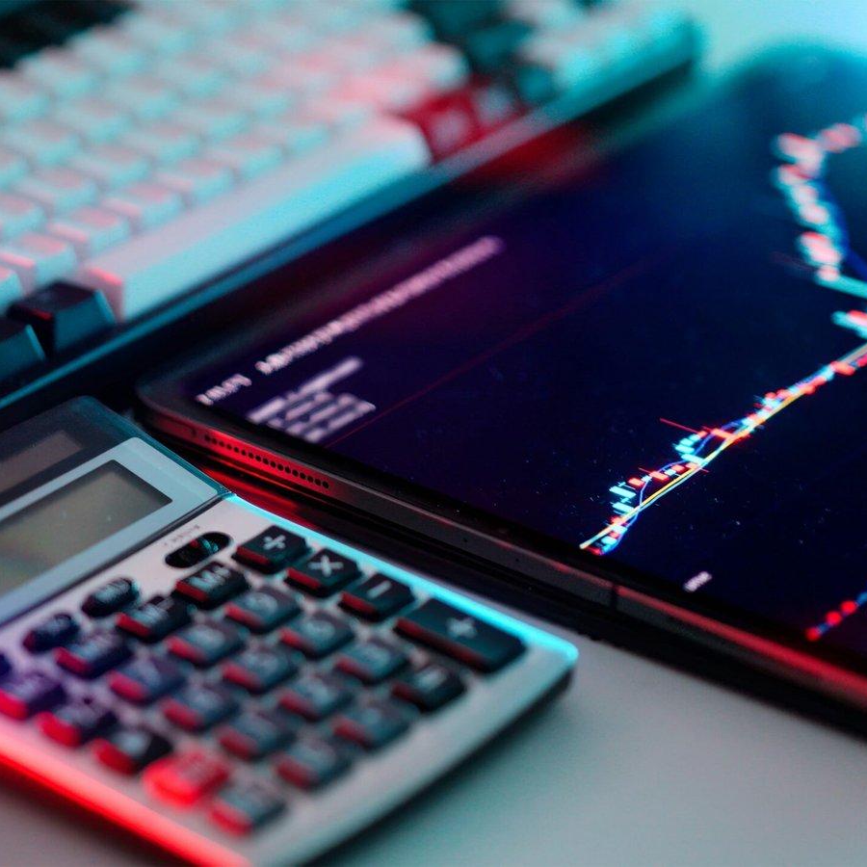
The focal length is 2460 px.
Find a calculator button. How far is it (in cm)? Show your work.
Pixel: (459, 636)
Edge pixels: (403, 616), (518, 654)
Apparent size = sqrt((518 - 403)^2 + (654 - 616)^2) = 121 px
Physical size ≈ 2.2 cm
Depth = focal length * physical size / apparent size = 2460 * 2.2 / 121 = 44.7 cm
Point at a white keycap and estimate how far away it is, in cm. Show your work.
Pixel: (252, 216)
Edge pixels: (98, 290), (419, 136)
Apparent size = sqrt((419 - 98)^2 + (290 - 136)^2) = 356 px
Physical size ≈ 8.4 cm
Depth = focal length * physical size / apparent size = 2460 * 8.4 / 356 = 58.0 cm
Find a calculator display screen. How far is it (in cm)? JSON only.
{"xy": [20, 548], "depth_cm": 47.1}
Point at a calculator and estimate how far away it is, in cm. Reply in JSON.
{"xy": [154, 639], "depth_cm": 45.0}
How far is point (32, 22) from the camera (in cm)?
66.3
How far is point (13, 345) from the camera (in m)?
0.526
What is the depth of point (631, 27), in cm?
69.5
